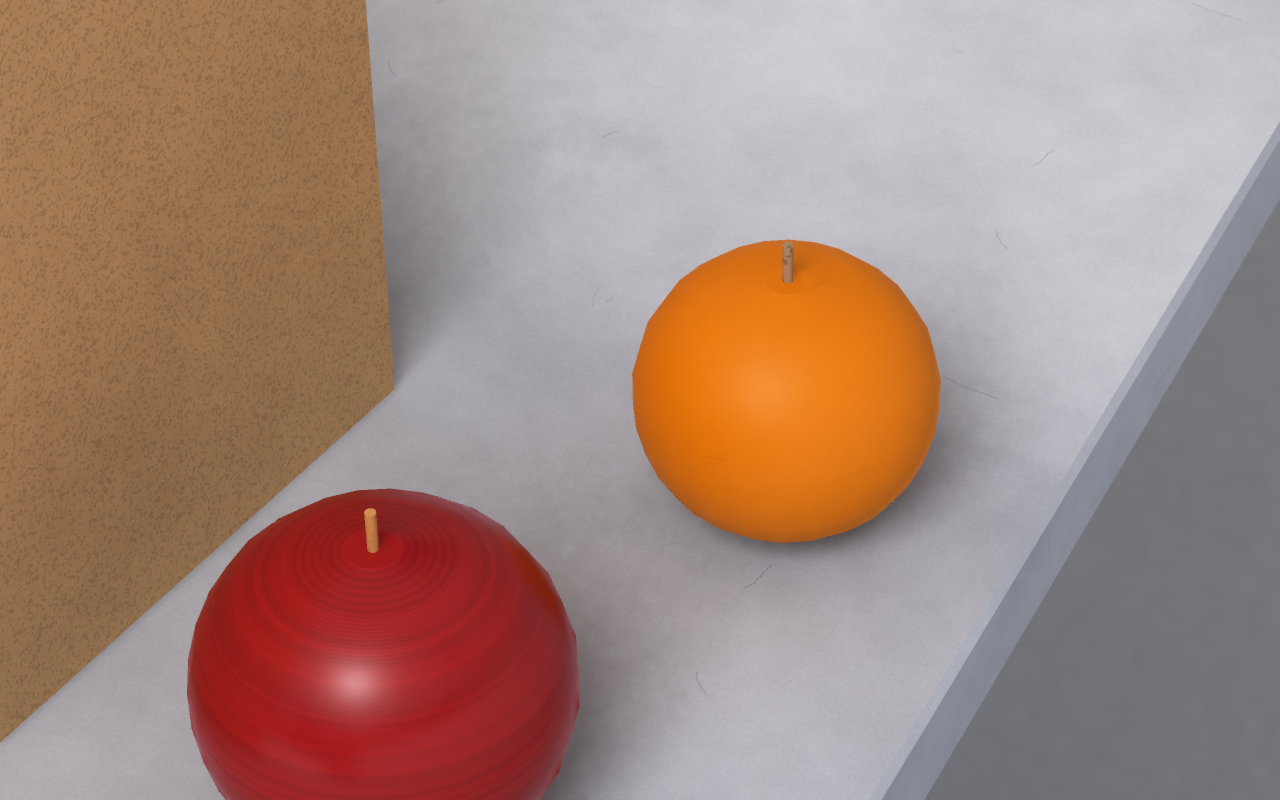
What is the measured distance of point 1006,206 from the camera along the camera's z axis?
985mm

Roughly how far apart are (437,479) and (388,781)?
15.7cm

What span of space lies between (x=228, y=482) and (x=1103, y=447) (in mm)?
217

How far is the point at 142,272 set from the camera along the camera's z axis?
818 mm

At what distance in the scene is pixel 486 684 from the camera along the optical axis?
762 mm

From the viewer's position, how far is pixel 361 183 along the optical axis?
34.73 inches

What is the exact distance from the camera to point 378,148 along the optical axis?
3.311 feet

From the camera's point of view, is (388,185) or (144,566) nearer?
(144,566)

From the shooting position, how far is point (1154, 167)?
99.7 cm

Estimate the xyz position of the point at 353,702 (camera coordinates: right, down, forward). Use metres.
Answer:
(-0.058, 0.062, 0.756)

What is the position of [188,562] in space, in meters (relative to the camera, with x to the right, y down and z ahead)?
(-0.107, 0.038, 0.878)

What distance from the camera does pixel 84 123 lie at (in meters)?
0.78

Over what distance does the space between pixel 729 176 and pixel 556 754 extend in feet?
0.84

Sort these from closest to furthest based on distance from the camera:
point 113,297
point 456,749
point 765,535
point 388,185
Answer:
point 456,749
point 113,297
point 765,535
point 388,185

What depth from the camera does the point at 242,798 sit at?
776mm

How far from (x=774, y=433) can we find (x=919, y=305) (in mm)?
123

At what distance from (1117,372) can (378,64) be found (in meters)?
0.24

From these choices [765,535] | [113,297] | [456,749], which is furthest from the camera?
[765,535]

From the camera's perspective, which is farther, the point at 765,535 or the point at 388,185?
the point at 388,185

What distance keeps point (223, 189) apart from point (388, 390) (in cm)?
10.9

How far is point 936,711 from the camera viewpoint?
0.85 m

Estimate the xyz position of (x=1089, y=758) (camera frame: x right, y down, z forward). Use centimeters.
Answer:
(25.9, 20.6, 213.6)

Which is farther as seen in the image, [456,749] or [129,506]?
[129,506]
